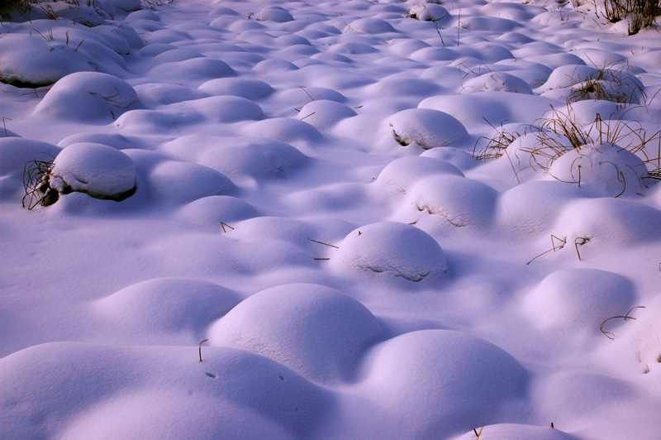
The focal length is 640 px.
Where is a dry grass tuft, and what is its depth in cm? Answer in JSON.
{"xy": [39, 182], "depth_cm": 254.2}
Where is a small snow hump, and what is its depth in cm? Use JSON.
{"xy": [392, 252], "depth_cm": 223.2}
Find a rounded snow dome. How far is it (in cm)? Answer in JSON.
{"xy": [301, 330], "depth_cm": 185.9}
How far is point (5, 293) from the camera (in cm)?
202.6
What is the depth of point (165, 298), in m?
1.980
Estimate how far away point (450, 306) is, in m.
2.164
